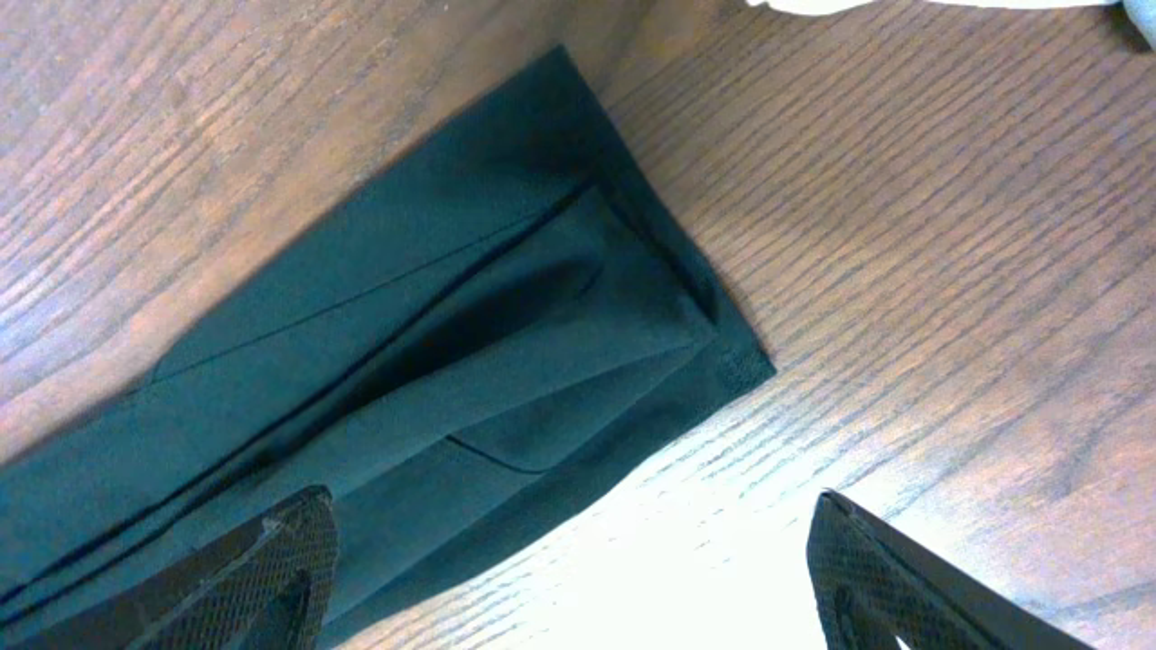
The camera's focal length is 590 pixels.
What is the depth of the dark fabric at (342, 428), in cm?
22.2
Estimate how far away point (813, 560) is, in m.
0.08
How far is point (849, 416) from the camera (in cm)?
18.7
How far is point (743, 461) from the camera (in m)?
0.19
